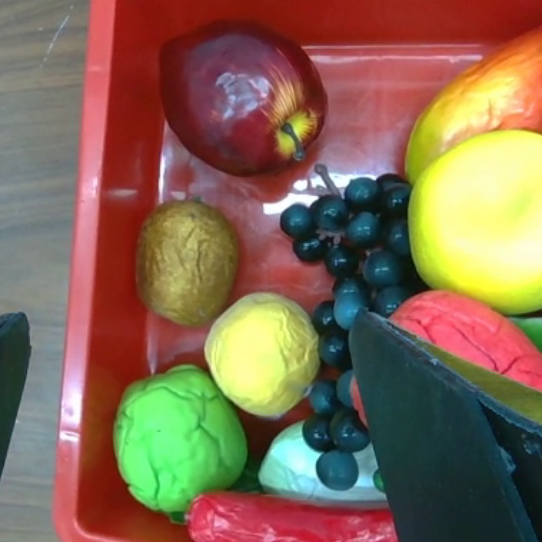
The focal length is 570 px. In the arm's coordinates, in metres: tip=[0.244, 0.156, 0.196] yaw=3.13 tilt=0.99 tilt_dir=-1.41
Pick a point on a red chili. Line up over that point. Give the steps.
Red chili: at (256, 526)
Spot straight below the gripper: (256, 317)
Error right in the picture ≈ 0.003 m
Error up in the picture ≈ -0.089 m
Picture right, in the arm's axes = (cos(yaw), sin(yaw)) = (cos(3.13), sin(3.13)) = (-1.000, 0.012)
Picture up, in the arm's axes = (-sin(yaw), cos(yaw)) = (-0.012, -1.000)
Move = error right × picture right + error up × picture up = 0.003 × (-1.000, 0.012) + (-0.089) × (-0.012, -1.000) = (-0.002, 0.089) m
Target = tip + move = (0.244, 0.156) + (-0.002, 0.089) = (0.242, 0.245) m
Distance to move = √((-0.002)² + 0.089²) = 0.089 m
Lined up before moving (within 0.02 m)? 0.089 ≥ 0.02, so no
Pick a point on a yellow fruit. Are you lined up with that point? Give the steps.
Yellow fruit: at (262, 342)
Spot straight below the gripper: (256, 317)
Error right in the picture ≈ 0.004 m
Error up in the picture ≈ -0.012 m
Picture right, in the arm's axes = (cos(yaw), sin(yaw)) = (cos(3.13), sin(3.13)) = (-1.000, 0.012)
Picture up, in the arm's axes = (-sin(yaw), cos(yaw)) = (-0.012, -1.000)
Move = error right × picture right + error up × picture up = 0.004 × (-1.000, 0.012) + (-0.012) × (-0.012, -1.000) = (-0.004, 0.012) m
Target = tip + move = (0.244, 0.156) + (-0.004, 0.012) = (0.240, 0.168) m
Distance to move = √((-0.004)² + 0.012²) = 0.013 m
Lined up (within 0.02 m)? 0.013 < 0.02, so yes
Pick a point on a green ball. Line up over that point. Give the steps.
Green ball: at (179, 435)
Spot straight below the gripper: (256, 317)
Error right in the picture ≈ -0.035 m
Error up in the picture ≈ -0.055 m
Picture right, in the arm's axes = (cos(yaw), sin(yaw)) = (cos(3.13), sin(3.13)) = (-1.000, 0.012)
Picture up, in the arm's axes = (-sin(yaw), cos(yaw)) = (-0.012, -1.000)
Move = error right × picture right + error up × picture up = -0.035 × (-1.000, 0.012) + (-0.055) × (-0.012, -1.000) = (0.036, 0.055) m
Target = tip + move = (0.244, 0.156) + (0.036, 0.055) = (0.280, 0.211) m
Distance to move = √(0.036² + 0.055²) = 0.066 m
Lined up before moving (within 0.02 m)? 0.066 ≥ 0.02, so no
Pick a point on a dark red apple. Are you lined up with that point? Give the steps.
Dark red apple: at (243, 90)
Spot straight below the gripper: (256, 317)
Error right in the picture ≈ 0.000 m
Error up in the picture ≈ 0.102 m
Picture right, in the arm's axes = (cos(yaw), sin(yaw)) = (cos(3.13), sin(3.13)) = (-1.000, 0.012)
Picture up, in the arm's axes = (-sin(yaw), cos(yaw)) = (-0.012, -1.000)
Move = error right × picture right + error up × picture up = 0.000 × (-1.000, 0.012) + 0.102 × (-0.012, -1.000) = (-0.001, -0.102) m
Target = tip + move = (0.244, 0.156) + (-0.001, -0.102) = (0.243, 0.054) m
Distance to move = √((-0.001)² + (-0.102)²) = 0.102 m
Lined up (within 0.02 m)? 0.102 ≥ 0.02, so no
